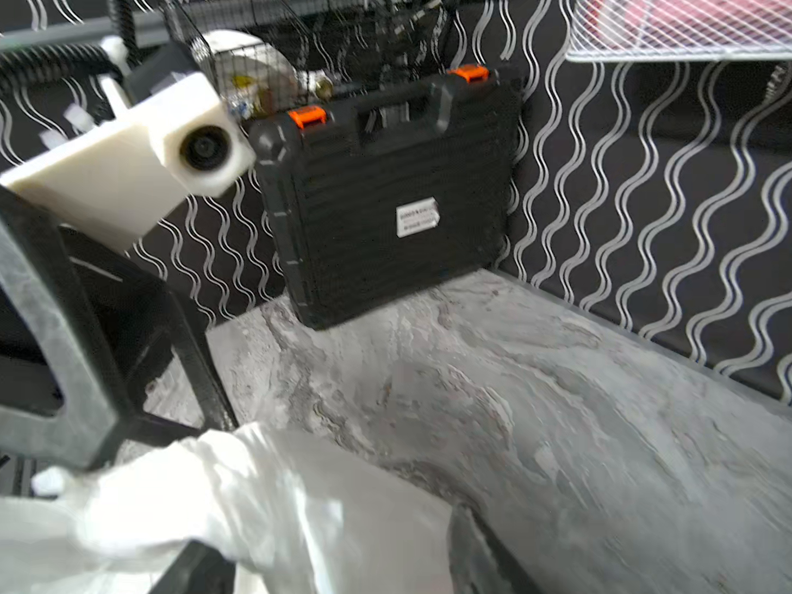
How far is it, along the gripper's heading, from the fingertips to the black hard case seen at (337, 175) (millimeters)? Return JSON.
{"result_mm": 414}
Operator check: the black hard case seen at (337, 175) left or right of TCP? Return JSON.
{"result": "left"}
